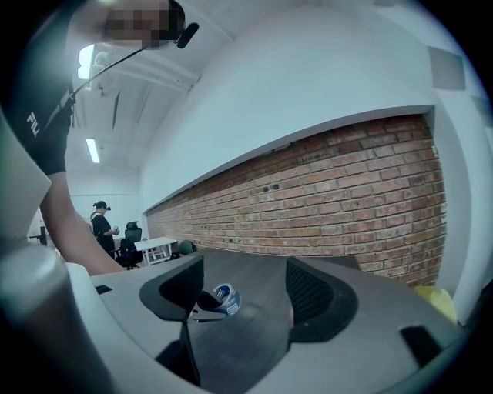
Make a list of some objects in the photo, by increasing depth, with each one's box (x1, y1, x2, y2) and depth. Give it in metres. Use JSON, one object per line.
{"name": "black office chair", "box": [170, 240, 197, 260], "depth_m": 1.229}
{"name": "white table", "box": [135, 237, 177, 266], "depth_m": 1.353}

